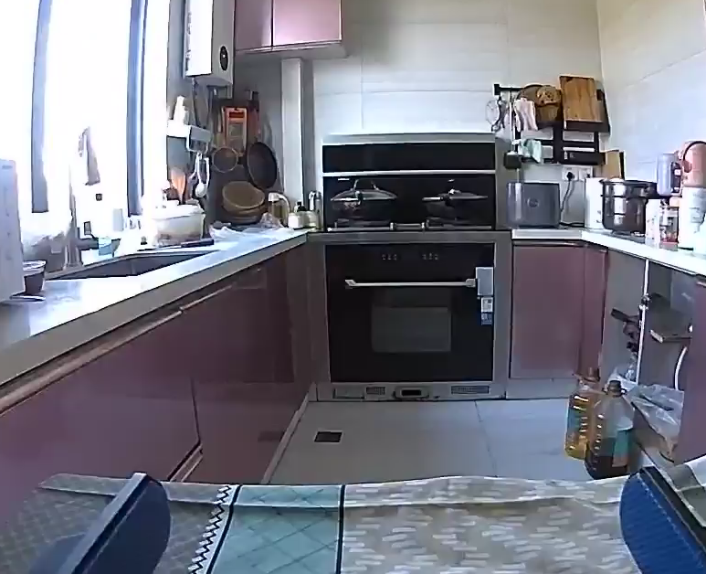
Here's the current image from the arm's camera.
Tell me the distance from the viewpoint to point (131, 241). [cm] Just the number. 193.4
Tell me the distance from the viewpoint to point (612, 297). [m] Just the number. 2.131
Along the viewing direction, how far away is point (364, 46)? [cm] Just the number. 289.9
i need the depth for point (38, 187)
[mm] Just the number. 1611
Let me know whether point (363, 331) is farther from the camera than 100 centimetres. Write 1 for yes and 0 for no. 1
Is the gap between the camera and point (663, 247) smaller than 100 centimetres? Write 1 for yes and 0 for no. 0
